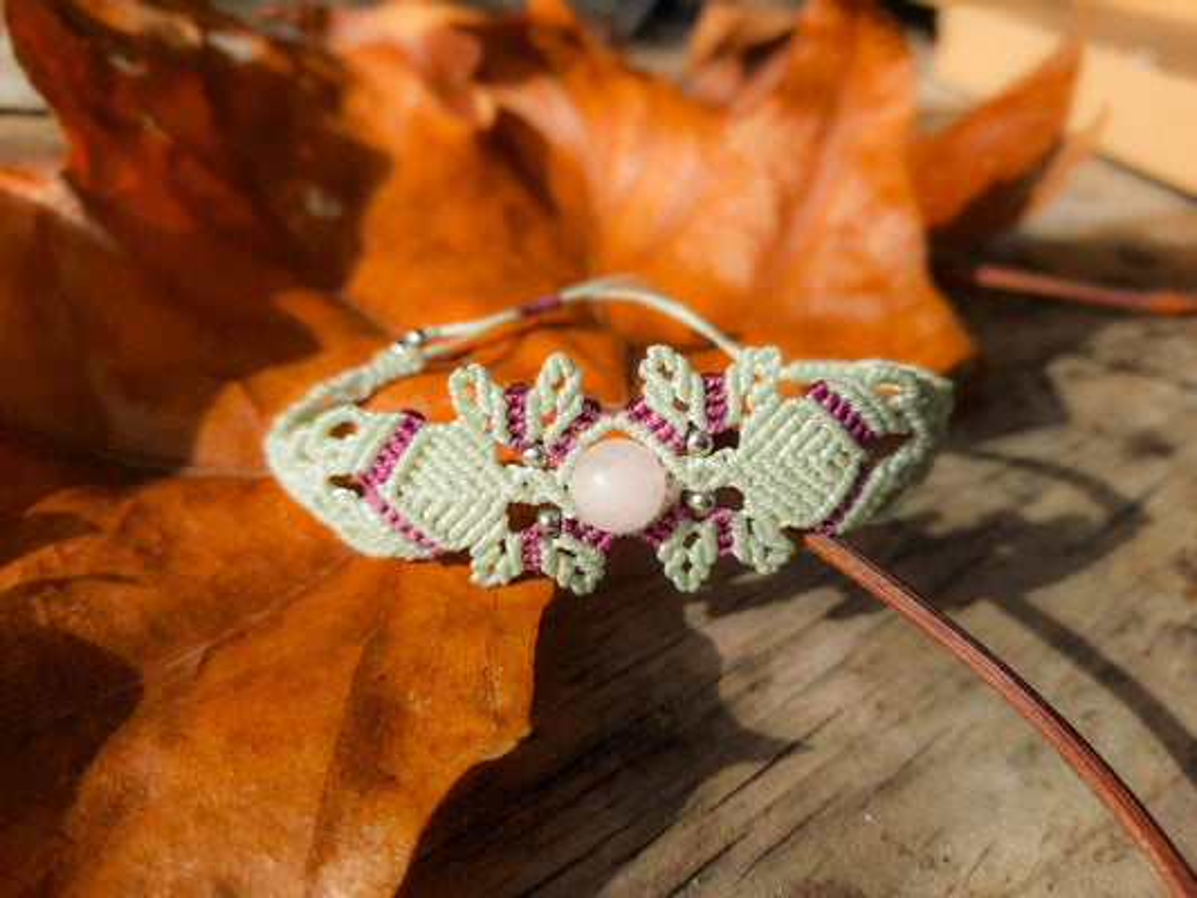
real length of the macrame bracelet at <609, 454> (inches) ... 2.4
